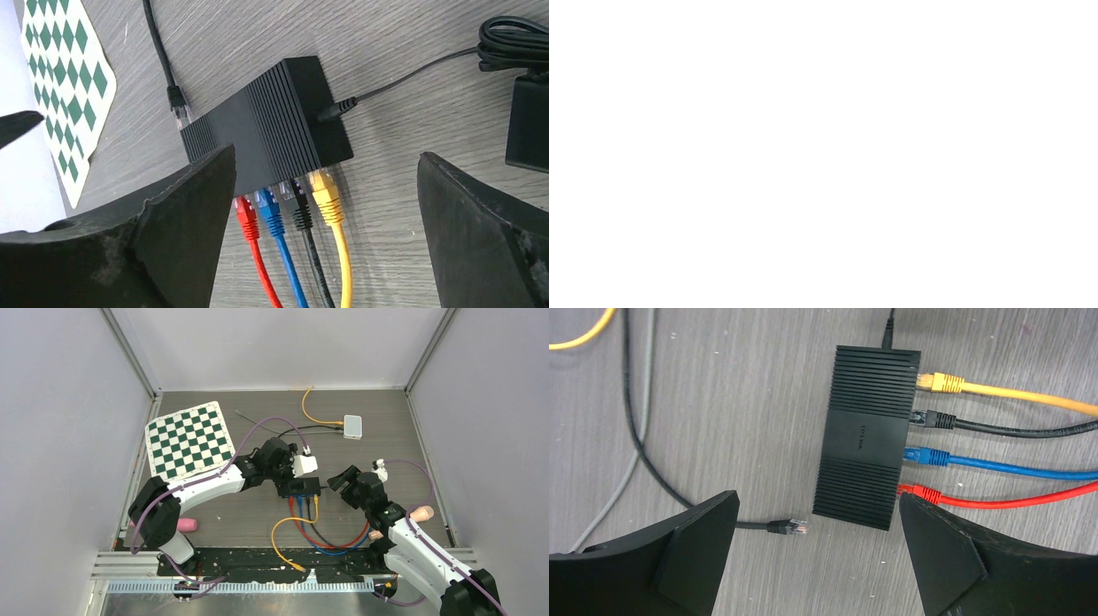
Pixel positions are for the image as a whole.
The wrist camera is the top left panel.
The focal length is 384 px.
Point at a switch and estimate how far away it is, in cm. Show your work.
Pixel: (262, 128)
Edges: (245, 86), (281, 181)
Size in pixels = sqrt((281 - 245)^2 + (181 - 86)^2) = 102 px
Physical size: about 6.4 cm
Distance = focal length * physical size / size in pixels = 384 * 6.4 / 102 = 24.1 cm
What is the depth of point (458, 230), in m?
0.10
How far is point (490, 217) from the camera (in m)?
0.08
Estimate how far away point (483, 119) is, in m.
0.17
